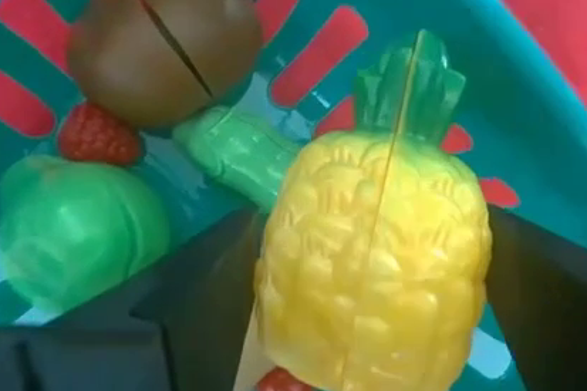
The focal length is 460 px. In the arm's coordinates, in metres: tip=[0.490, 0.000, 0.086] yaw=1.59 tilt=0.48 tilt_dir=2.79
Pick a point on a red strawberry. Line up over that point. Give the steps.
Red strawberry: pixel (98, 138)
Spot straight below the gripper: (378, 226)
Offset right in the image ≈ -0.084 m
Offset up in the image ≈ 0.027 m
Image right, in the arm's axes = (cos(yaw), sin(yaw)) = (cos(1.59), sin(1.59)) = (-0.019, 1.000)
Image up, in the arm's axes = (-sin(yaw), cos(yaw)) = (-1.000, -0.019)
Move = offset right × image right + offset up × image up = -0.084 × (-0.019, 1.000) + 0.027 × (-1.000, -0.019) = (-0.025, -0.085) m
New position = tip + move = (0.490, 0.000) + (-0.025, -0.085) = (0.465, -0.085) m
Distance to move = √((-0.025)² + (-0.085)²) = 0.089 m
Lined up to begin with (within 0.02 m)? 0.089 ≥ 0.02, so no
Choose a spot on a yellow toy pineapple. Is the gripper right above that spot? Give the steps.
Yellow toy pineapple: pixel (370, 270)
Spot straight below the gripper: (378, 226)
Offset right in the image ≈ -0.008 m
Offset up in the image ≈ -0.007 m
Image right, in the arm's axes = (cos(yaw), sin(yaw)) = (cos(1.59), sin(1.59)) = (-0.019, 1.000)
Image up, in the arm's axes = (-sin(yaw), cos(yaw)) = (-1.000, -0.019)
Move = offset right × image right + offset up × image up = -0.008 × (-0.019, 1.000) + (-0.007) × (-1.000, -0.019) = (0.007, -0.008) m
New position = tip + move = (0.490, 0.000) + (0.007, -0.008) = (0.497, -0.008) m
Distance to move = √(0.007² + (-0.008)²) = 0.011 m
Lined up (within 0.02 m)? 0.011 < 0.02, so yes
